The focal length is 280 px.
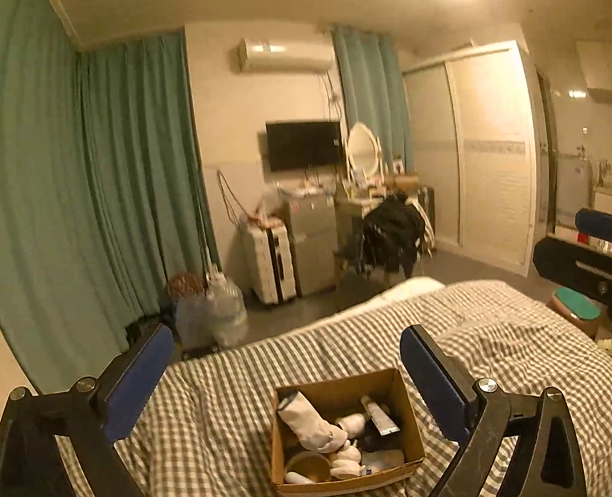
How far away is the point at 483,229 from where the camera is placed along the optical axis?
2.356 m

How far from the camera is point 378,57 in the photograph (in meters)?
2.504

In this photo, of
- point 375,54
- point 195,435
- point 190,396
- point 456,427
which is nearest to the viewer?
point 456,427

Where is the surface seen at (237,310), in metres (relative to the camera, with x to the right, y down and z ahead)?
(-0.451, 0.410, 1.781)

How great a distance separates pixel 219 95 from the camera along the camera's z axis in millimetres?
2021

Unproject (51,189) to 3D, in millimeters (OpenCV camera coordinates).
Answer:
(-1295, -302, 959)

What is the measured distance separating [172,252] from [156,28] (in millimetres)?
2029

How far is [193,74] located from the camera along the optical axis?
1.882m

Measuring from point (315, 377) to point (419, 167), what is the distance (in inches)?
117.40

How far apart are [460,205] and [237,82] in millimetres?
2445

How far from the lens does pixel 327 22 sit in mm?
2205

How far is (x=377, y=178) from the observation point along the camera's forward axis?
265.0 centimetres

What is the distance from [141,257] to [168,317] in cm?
55.0

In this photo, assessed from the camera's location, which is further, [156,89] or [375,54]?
[375,54]

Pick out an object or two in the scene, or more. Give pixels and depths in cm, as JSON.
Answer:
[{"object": "white wardrobe", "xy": [491, 153], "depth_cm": 206.1}, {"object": "white sock", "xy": [309, 421], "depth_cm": 39.2}, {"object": "white suitcase", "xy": [268, 263], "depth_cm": 205.3}, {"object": "white earbud case", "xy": [299, 476], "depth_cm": 33.9}, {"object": "tube", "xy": [381, 417], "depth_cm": 40.1}, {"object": "small fridge", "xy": [309, 244], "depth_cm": 220.5}]

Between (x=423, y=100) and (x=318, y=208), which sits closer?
(x=318, y=208)

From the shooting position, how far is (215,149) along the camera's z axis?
2.113 meters

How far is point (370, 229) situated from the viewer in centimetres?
161.7
